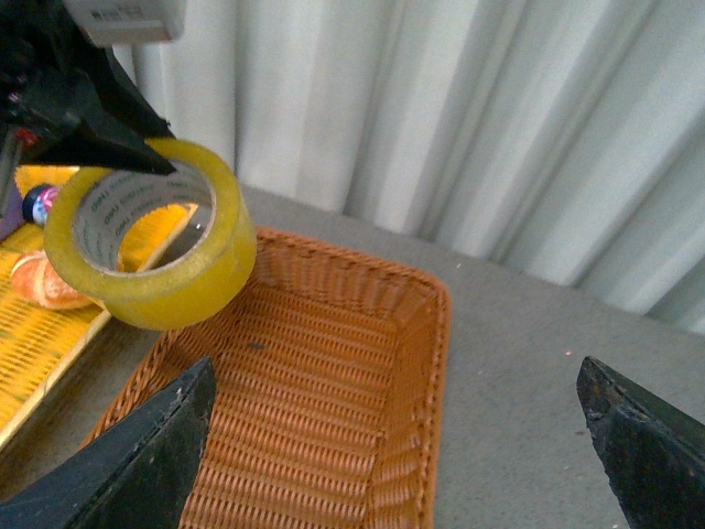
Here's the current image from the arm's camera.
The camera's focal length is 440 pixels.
Is the basket at [328, 349] located at the right of the gripper, in this picture?
Answer:
No.
From the fingertips, how far forward (along the gripper axis) is the tape at [101, 203]? Measure in inches.
Answer:
7.4 inches.
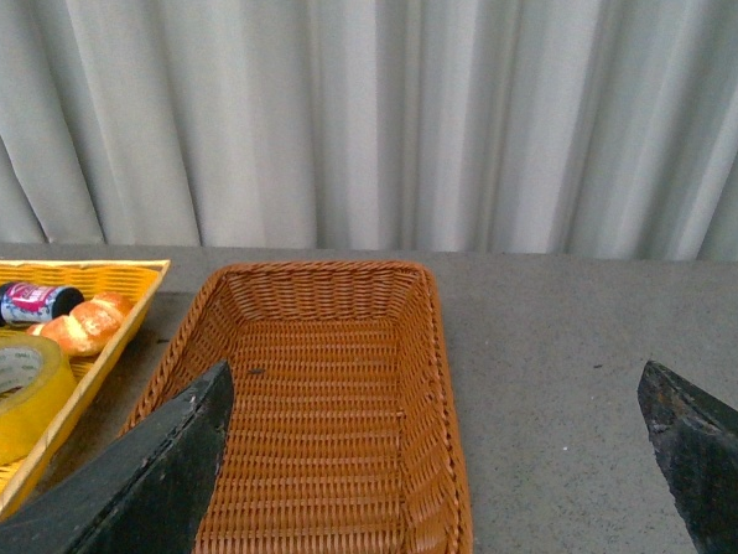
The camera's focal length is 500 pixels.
Is the basket at [344, 461] located at the right of the gripper, in this picture?
Answer:
No.
From the fingertips, how far forward (along the gripper axis) is the basket at [344, 461]? Measure in inches.
Answer:
7.5 inches.
